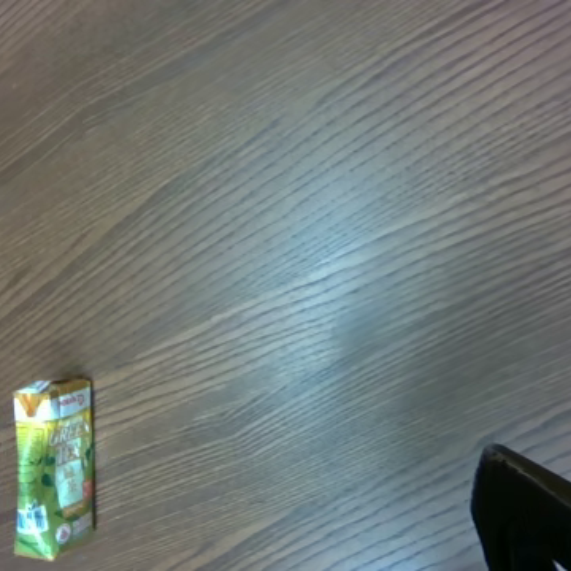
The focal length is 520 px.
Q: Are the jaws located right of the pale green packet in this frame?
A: Yes.
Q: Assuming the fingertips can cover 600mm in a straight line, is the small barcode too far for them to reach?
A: No.
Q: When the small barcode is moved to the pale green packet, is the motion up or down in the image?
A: up
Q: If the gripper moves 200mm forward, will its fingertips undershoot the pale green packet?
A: Yes.
